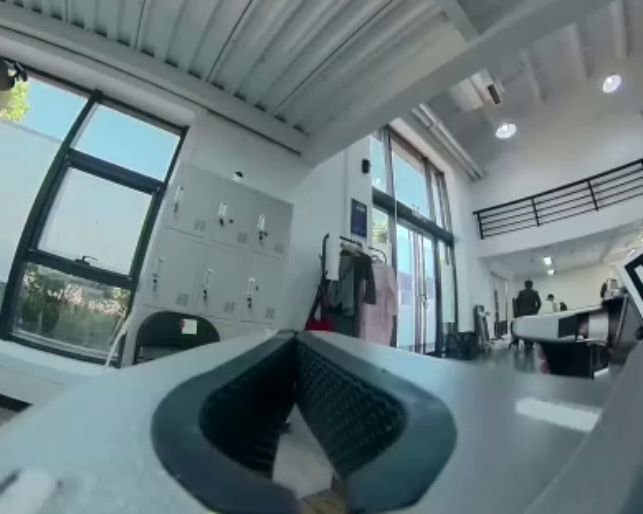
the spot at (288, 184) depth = 243.8 centimeters
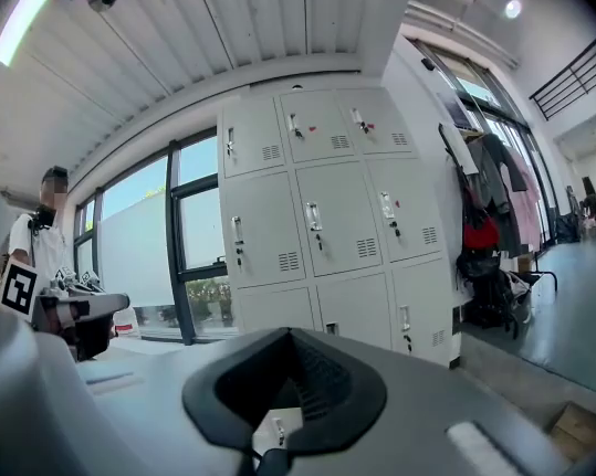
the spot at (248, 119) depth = 66.9 centimeters
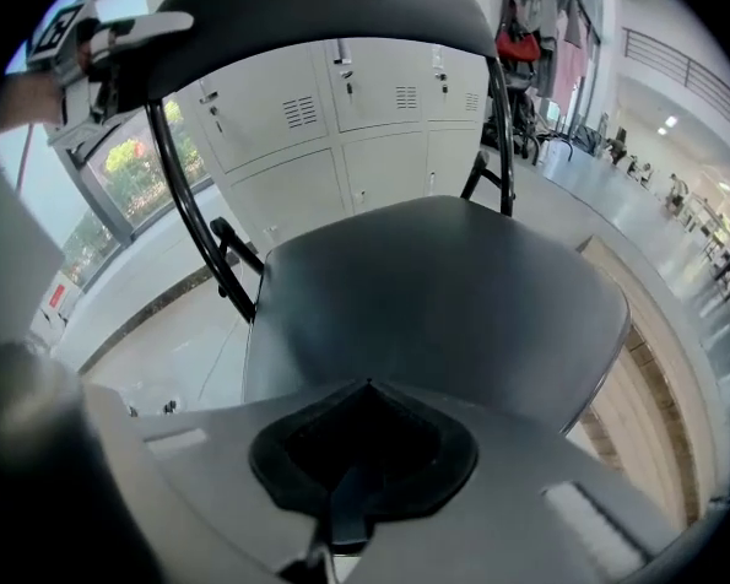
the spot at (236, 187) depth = 35.5 centimeters
